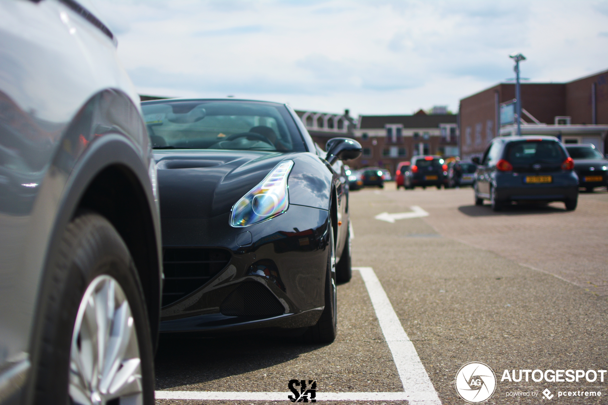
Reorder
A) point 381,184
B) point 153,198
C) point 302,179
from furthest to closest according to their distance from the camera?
point 381,184
point 302,179
point 153,198

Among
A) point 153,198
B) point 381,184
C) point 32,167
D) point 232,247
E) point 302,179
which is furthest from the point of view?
point 381,184

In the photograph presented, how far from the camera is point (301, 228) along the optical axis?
9.83ft

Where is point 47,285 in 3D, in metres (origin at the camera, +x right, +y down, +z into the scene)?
(-0.53, 0.17, 1.21)

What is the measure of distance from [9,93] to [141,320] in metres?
0.76

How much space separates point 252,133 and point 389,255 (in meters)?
3.34

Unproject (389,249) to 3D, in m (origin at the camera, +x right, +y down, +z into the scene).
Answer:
(1.13, 0.62, 7.82)

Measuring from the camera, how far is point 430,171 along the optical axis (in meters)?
30.1

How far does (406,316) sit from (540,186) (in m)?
9.15

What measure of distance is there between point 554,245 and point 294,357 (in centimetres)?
561

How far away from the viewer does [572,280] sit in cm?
521

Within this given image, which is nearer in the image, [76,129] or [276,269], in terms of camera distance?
[76,129]

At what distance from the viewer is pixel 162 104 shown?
4.73 meters

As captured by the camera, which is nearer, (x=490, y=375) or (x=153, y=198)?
(x=153, y=198)

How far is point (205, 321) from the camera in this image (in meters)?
2.79

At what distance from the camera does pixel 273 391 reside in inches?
105

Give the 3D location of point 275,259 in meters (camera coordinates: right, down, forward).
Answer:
(-0.14, 0.28, 2.87)

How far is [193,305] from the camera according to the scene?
2.81 m

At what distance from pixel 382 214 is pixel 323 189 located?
32.1 ft

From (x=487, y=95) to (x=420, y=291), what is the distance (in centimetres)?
5824

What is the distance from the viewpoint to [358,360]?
310cm

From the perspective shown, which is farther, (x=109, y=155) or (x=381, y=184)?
(x=381, y=184)

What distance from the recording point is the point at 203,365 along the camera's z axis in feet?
10.1
